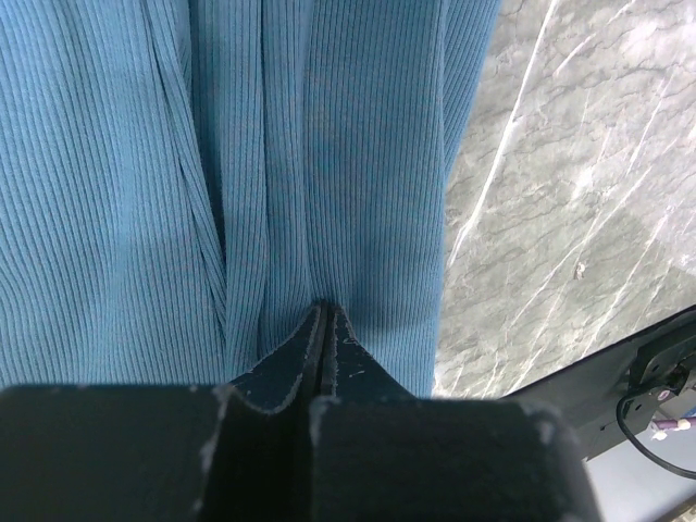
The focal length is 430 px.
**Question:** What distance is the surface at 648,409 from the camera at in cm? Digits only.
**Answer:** 31.1

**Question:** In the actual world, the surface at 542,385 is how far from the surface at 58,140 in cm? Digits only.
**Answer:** 25.6

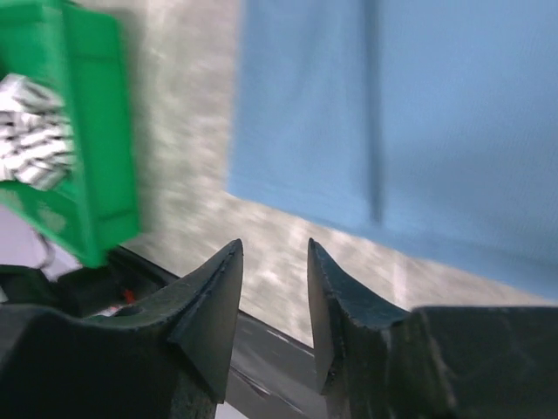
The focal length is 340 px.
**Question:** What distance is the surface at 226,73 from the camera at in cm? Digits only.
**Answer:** 25.0

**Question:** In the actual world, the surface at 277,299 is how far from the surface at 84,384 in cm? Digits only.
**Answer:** 24.4

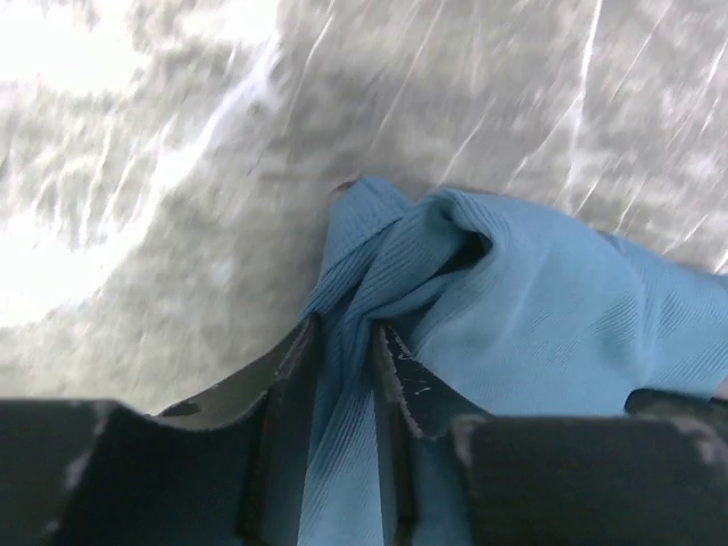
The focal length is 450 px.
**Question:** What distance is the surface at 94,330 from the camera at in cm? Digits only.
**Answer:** 13.1

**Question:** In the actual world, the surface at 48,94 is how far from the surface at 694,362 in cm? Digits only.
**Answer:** 27.0

